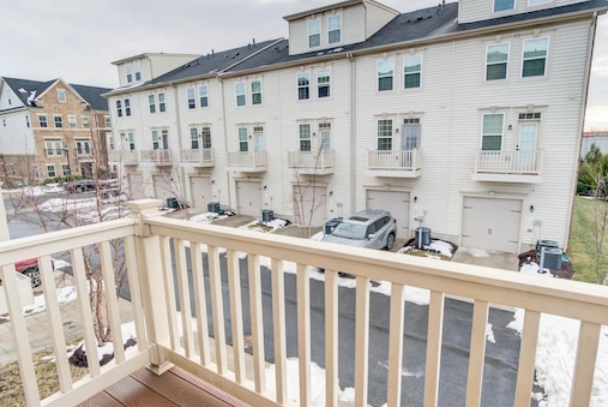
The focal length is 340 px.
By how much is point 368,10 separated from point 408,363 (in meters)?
10.7

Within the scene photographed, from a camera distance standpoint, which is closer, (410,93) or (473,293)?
(473,293)

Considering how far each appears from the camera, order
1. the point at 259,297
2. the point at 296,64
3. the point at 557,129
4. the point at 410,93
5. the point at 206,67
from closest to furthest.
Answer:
the point at 259,297 < the point at 557,129 < the point at 410,93 < the point at 296,64 < the point at 206,67

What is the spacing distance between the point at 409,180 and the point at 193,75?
443 inches

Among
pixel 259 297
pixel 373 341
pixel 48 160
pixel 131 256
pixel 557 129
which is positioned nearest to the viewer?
pixel 259 297

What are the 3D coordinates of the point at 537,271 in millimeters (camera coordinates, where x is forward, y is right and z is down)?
(7357, 5386, 1577)

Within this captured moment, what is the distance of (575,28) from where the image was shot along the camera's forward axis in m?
7.46

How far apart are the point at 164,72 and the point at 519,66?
16.3 m

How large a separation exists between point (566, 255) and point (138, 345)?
31.7 feet

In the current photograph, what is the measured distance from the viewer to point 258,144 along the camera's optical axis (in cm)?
1370

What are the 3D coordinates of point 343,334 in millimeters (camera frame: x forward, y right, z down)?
(5169, 628, 2033)

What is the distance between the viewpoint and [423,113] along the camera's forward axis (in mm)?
9712

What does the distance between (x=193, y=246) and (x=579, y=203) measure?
59.8 ft

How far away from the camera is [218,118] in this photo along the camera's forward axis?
14675 millimetres

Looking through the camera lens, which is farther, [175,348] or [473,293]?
[175,348]

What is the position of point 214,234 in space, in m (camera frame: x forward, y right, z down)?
(1.64, -0.42, 0.15)

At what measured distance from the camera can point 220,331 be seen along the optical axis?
1717 millimetres

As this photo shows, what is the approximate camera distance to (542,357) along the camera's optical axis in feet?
14.3

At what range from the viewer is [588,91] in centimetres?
775

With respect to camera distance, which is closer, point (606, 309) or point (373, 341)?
point (606, 309)

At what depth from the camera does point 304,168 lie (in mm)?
11858

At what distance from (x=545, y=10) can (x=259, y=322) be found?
10.6 metres

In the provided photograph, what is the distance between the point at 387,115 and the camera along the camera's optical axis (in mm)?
10371
